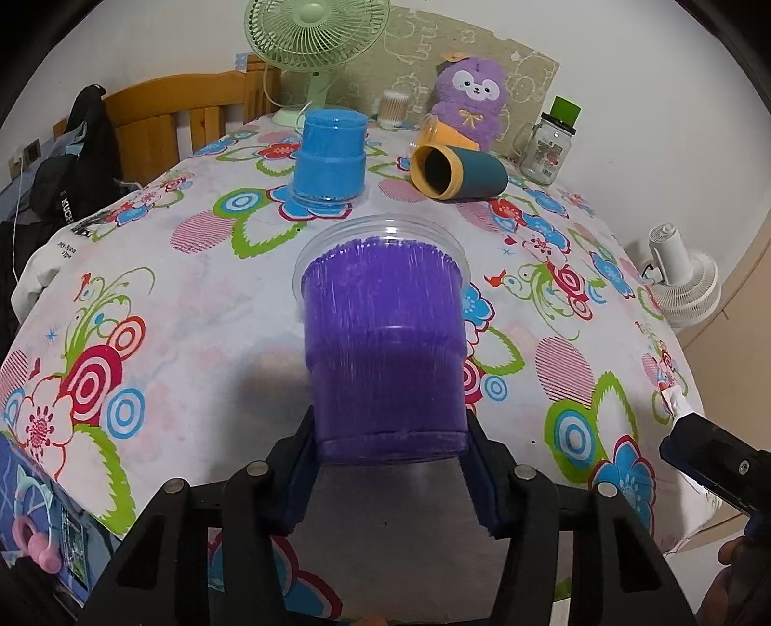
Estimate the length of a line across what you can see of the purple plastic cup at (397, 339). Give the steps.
Physical span ≈ 5.4 cm
Edges: (304, 339), (466, 339)
Span in pixels = 466 - 304 = 162 px
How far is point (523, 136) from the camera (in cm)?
49.8
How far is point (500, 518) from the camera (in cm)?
6.3
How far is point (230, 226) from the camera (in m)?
0.20
